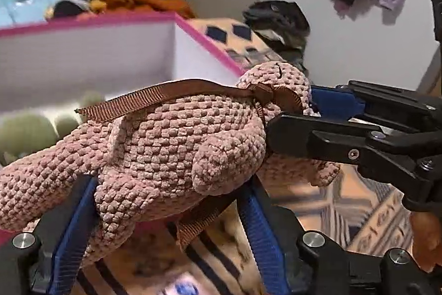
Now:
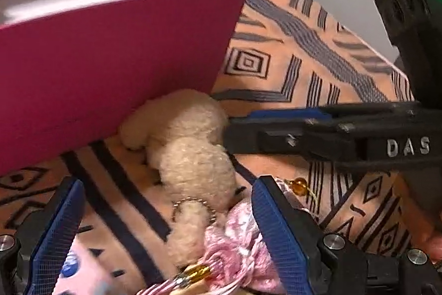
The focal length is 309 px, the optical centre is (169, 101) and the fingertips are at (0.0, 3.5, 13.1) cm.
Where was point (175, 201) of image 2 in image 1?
[243, 254]
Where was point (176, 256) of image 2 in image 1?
[246, 286]
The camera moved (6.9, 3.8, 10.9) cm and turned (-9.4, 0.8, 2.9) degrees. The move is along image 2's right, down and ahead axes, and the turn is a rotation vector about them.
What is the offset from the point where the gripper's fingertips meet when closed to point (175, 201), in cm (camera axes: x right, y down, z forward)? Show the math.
Same point in image 1: (243, 254)
Lens distortion: too large to triangulate
Estimated depth: about 16.7 cm
Right of the camera: about 0.4 cm
Down from the camera: about 5.6 cm
Offset = (right, down, depth) - fingertips = (0.4, 5.6, 16.7) - (0.0, 3.5, 13.1) = (0.4, 2.1, 3.6) cm
Between the fingers? no
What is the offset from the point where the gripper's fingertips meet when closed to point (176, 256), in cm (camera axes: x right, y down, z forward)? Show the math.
Same point in image 1: (246, 286)
Lens distortion: too large to triangulate
Estimated depth: about 14.6 cm
Right of the camera: about 0.4 cm
Down from the camera: about 8.1 cm
Offset = (right, down, depth) - fingertips = (0.4, 8.1, 14.6) - (0.0, 3.5, 13.1) = (0.4, 4.6, 1.5) cm
Between the fingers? no
